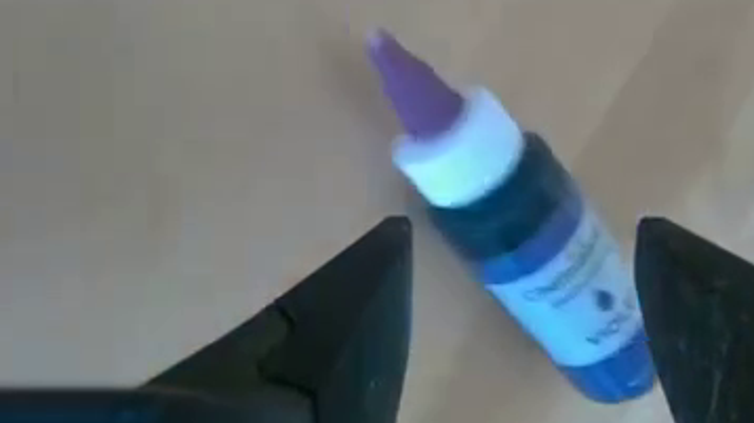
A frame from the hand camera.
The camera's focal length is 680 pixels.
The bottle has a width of 1.3 inches.
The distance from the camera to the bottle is 6.1 inches.
